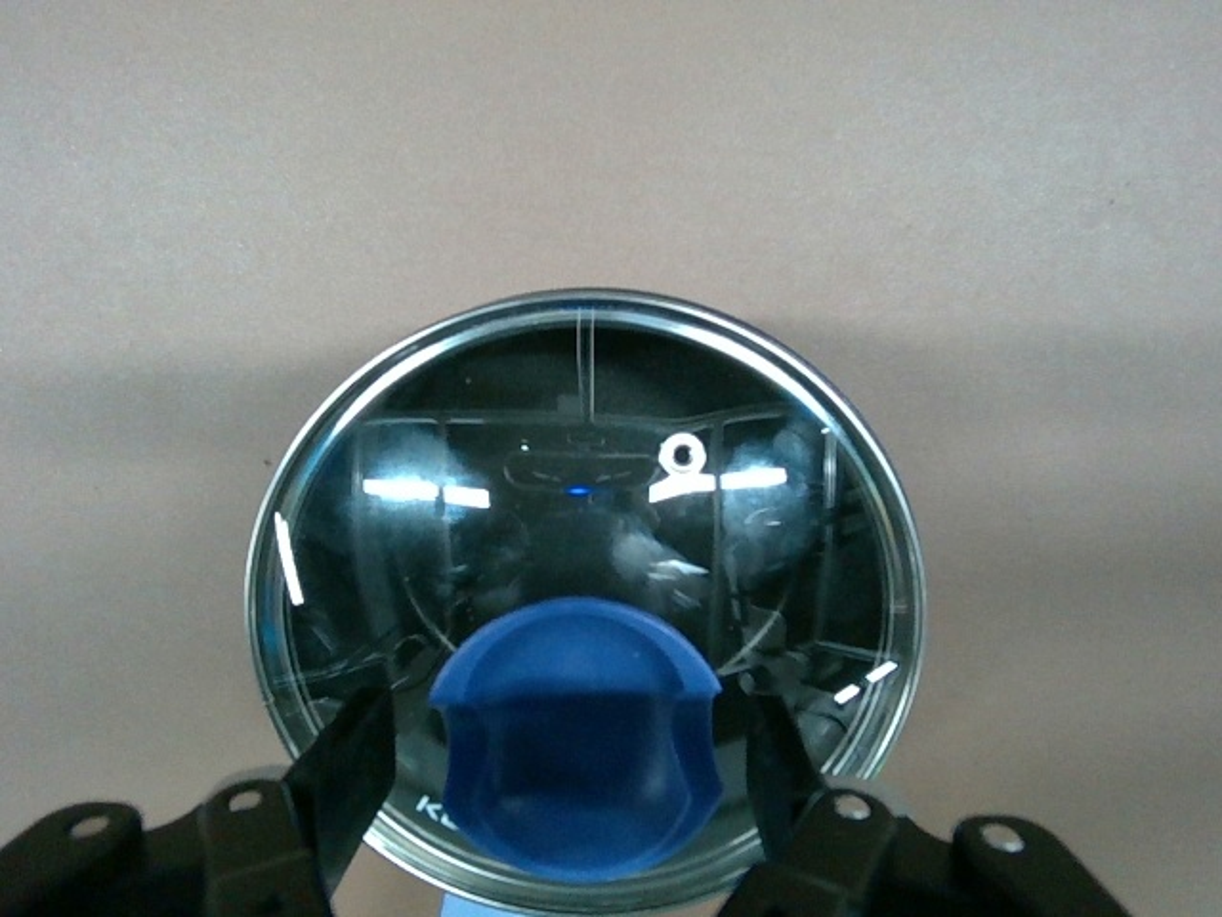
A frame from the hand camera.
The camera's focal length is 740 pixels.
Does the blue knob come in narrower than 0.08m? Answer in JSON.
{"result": true}
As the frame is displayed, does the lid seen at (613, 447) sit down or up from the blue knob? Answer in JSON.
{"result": "up"}
